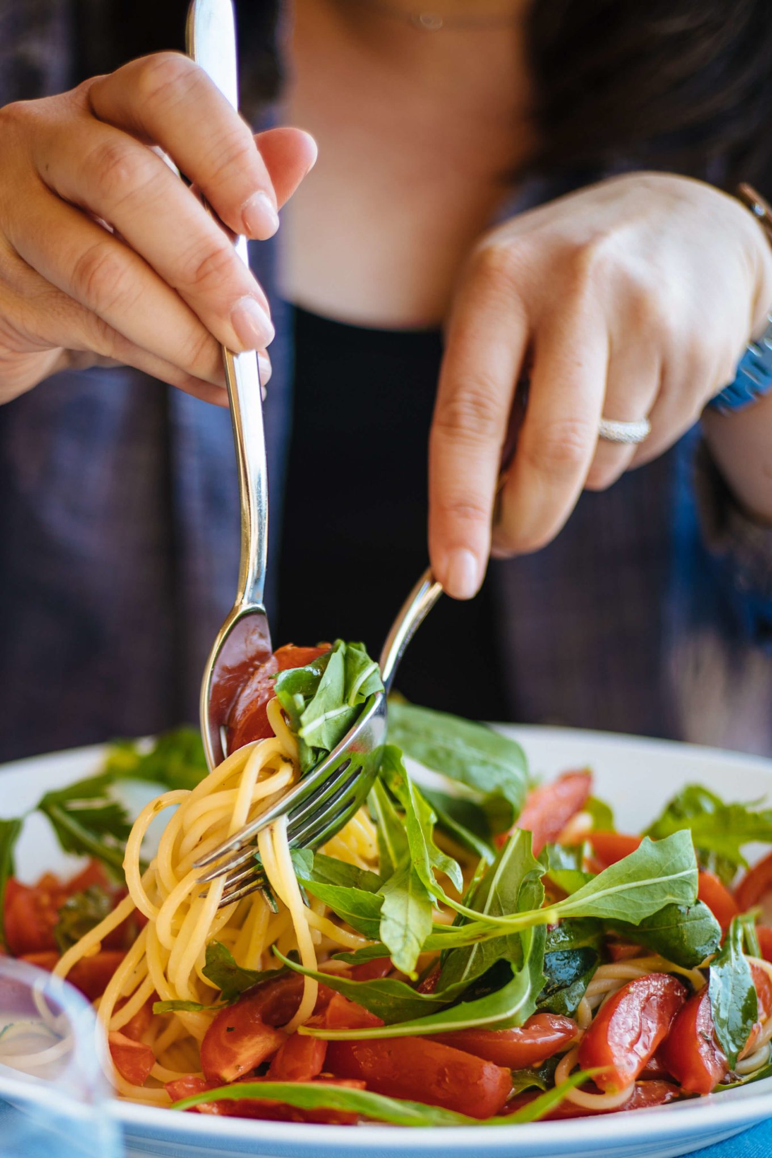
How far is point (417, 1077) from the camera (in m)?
0.463
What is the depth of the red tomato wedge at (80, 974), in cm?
51.0
